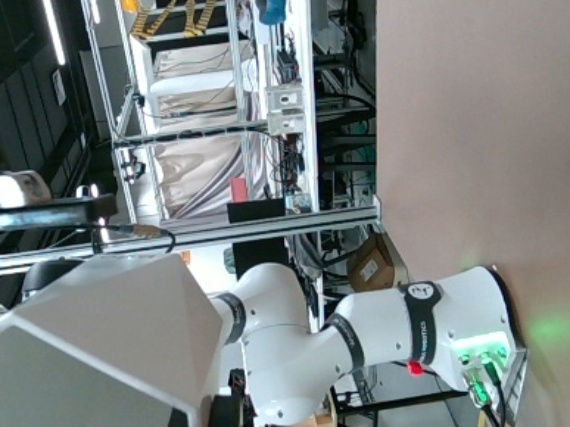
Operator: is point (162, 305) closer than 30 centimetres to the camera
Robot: Yes.
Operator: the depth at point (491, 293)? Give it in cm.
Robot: 88.4 centimetres.
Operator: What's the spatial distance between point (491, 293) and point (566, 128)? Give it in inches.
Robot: 11.8 inches.
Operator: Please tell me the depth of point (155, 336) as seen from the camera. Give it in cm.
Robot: 15.8 centimetres.
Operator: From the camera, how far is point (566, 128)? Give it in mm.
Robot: 679 millimetres.
